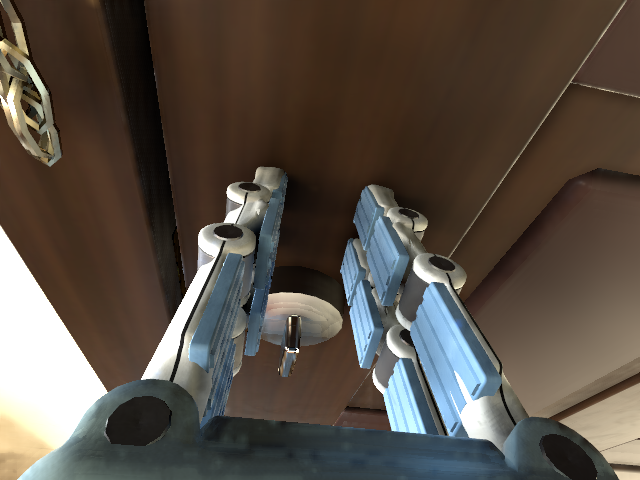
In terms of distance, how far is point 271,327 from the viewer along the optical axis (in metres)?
0.202

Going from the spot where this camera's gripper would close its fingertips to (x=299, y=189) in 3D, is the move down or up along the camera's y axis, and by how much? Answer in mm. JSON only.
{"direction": "up", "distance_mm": 24}

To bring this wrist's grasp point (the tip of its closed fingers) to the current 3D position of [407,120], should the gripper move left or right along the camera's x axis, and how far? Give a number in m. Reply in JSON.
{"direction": "right", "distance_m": 0.033}

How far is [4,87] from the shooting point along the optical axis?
0.089m

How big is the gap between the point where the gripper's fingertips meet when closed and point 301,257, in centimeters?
4.1

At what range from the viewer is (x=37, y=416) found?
0.399 m

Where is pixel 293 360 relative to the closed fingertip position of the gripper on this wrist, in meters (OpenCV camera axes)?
(-0.013, 0.059, 0.034)

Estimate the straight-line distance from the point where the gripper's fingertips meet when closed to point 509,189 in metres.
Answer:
0.090

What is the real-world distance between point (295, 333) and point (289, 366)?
0.065ft

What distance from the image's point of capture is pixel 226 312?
0.238 ft

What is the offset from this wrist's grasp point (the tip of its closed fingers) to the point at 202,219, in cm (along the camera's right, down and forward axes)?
(-5.5, -1.2, 2.2)

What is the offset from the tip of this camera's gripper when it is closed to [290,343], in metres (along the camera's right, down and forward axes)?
(-0.014, 0.049, 0.029)

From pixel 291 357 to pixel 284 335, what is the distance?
12 millimetres

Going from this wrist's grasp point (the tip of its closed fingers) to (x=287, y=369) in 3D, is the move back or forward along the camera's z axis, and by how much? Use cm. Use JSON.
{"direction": "forward", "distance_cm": 4.1}

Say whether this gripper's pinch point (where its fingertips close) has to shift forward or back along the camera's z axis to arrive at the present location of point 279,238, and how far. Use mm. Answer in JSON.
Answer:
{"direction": "forward", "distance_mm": 30}

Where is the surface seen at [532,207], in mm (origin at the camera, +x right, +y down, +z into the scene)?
(99, -15, 167)

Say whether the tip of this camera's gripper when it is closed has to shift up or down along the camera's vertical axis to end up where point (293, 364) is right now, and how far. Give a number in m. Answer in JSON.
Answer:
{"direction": "down", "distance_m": 0.062}

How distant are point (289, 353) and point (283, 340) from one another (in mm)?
13

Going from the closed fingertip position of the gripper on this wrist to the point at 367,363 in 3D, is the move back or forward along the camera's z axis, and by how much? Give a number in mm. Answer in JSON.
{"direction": "back", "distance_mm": 24}

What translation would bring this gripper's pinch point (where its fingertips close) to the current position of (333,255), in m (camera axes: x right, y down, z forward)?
(0.008, 0.006, 0.038)
